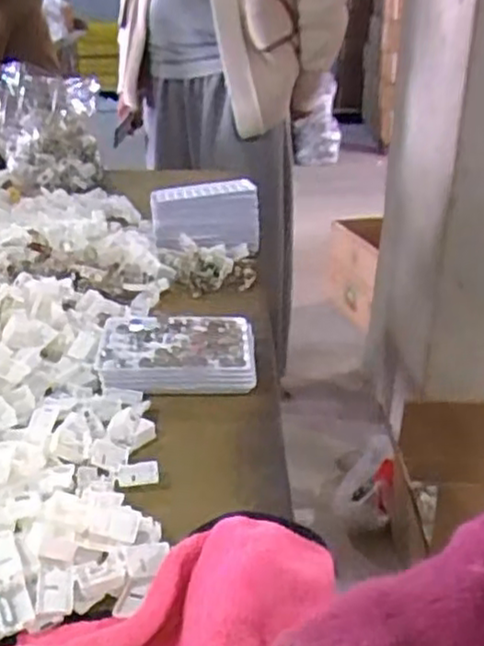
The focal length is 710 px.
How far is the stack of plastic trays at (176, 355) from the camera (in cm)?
63.6
